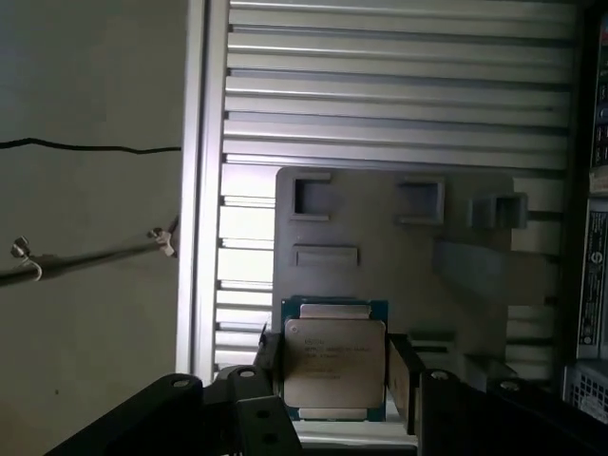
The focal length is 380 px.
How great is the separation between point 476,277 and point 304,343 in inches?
5.71

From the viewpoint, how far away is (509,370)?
321mm

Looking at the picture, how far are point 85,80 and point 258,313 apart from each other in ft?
3.906

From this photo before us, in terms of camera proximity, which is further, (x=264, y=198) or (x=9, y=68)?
(x=9, y=68)

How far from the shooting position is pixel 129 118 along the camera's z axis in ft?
3.866

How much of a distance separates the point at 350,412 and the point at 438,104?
28.9 centimetres

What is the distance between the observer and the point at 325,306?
16.1cm

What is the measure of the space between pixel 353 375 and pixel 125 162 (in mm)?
1213

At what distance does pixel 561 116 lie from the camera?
343 mm

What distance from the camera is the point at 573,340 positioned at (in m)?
0.334

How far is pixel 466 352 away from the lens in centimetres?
34.9

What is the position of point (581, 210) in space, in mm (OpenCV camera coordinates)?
(245, -20, 329)

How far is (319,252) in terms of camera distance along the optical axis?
33.4cm

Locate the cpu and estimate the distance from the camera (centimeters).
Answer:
(334, 359), 15.7 centimeters

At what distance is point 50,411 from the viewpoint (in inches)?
48.34

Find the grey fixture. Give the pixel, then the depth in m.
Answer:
(399, 257), 0.344 m

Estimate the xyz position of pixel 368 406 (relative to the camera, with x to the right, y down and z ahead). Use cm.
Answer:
(2.7, 7.3, 15.7)

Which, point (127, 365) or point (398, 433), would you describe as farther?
point (127, 365)

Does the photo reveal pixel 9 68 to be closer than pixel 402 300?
No
